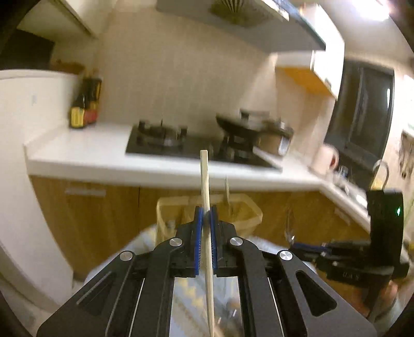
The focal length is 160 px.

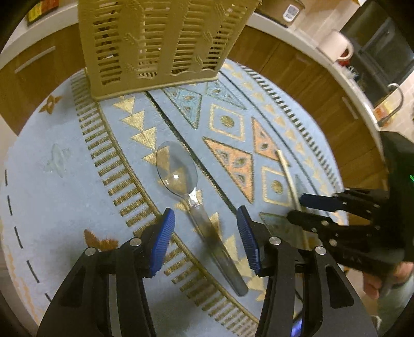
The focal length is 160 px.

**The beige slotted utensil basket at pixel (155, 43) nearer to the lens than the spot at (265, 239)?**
no

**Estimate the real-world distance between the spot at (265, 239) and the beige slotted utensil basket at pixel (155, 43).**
approx. 7.5 inches

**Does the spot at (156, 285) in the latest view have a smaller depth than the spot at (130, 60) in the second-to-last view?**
yes

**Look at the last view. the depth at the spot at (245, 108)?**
approx. 8.4 inches

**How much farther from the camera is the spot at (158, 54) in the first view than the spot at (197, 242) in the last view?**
22.6 inches

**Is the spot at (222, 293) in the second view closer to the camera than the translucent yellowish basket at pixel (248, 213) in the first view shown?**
yes

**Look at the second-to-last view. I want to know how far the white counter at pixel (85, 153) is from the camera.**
approx. 15.0 inches

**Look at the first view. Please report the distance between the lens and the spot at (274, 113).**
approx. 47.2 inches

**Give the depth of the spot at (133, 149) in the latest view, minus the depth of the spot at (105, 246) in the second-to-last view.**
-13.2 inches

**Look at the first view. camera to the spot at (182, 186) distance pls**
approx. 18.9 inches

